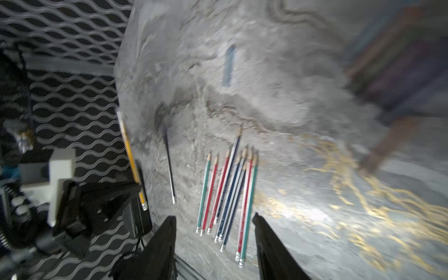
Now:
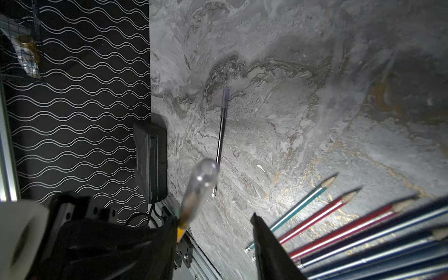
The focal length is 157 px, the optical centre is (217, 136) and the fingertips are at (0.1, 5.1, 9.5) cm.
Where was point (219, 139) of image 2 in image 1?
[168, 158]
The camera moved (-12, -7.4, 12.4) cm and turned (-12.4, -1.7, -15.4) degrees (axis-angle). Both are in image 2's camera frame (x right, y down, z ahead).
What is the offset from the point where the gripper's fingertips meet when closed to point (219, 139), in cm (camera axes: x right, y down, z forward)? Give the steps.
Same point in image 1: (168, 158)
Lens distortion: small
Without the rotation = (168, 158) rotated by (12.4, 1.7, 15.4) degrees = (173, 111)
Parallax in x = 173 − 219 = -46 px
Pixels from centre = 173 − 217 = -44 px
Depth = (focal length × move right − pixels from centre × move ahead) / parallax = (157 × (-12) − (-44) × 12.4) / (-46) = (-1884 − (-545.6)) / (-46) = -1338.4 / (-46) = 29.1 cm
Right of the camera = (x − centre x) × depth / focal length = (219 − 217) × 29.1 / 157 = 0.4 cm
Down from the camera = (y − centre y) × depth / focal length = (139 − 136) × 29.1 / 157 = 0.6 cm
From the fingertips = (right, down, depth) − fingertips = (0.4, 0.6, 29.1) − (0.1, 5.1, 9.5) = (0.3, -4.5, 19.6) cm
Between the fingers? no
